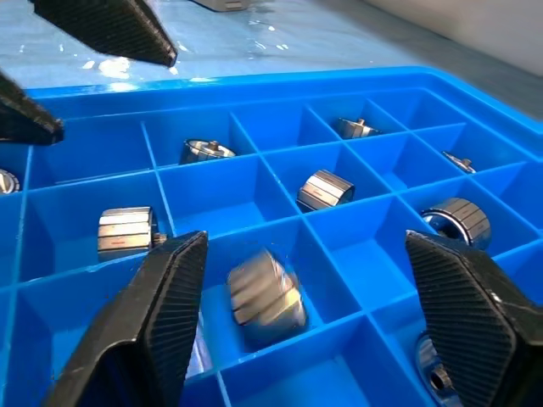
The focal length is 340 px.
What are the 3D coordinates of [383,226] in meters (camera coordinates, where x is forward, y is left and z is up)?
(0.176, -0.062, -0.012)

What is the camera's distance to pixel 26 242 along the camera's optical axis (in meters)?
0.13

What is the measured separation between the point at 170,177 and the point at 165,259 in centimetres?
9.2

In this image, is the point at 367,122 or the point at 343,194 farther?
the point at 367,122

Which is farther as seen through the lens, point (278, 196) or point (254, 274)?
point (278, 196)

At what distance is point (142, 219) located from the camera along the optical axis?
0.14m

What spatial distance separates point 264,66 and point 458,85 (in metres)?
0.21

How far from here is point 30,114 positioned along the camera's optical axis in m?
0.07

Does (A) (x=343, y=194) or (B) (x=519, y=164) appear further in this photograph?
(B) (x=519, y=164)

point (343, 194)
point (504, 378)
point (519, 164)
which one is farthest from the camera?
point (519, 164)

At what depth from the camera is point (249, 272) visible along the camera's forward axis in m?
0.13

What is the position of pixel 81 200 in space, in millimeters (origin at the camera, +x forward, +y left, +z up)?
(149, 84, 2)

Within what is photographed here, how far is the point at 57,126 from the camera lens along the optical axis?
0.08m

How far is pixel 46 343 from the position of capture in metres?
0.12

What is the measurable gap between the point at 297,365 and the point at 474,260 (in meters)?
0.07

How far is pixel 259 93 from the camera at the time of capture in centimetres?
21.2

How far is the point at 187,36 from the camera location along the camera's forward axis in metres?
0.43

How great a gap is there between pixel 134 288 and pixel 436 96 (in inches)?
10.25

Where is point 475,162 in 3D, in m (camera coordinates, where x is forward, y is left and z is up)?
(0.224, -0.141, 0.029)

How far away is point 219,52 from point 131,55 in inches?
12.46

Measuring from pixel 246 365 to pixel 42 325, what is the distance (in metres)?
0.08

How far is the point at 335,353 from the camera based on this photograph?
0.428 feet

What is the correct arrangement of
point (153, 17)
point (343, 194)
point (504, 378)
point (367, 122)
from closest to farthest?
1. point (504, 378)
2. point (153, 17)
3. point (343, 194)
4. point (367, 122)
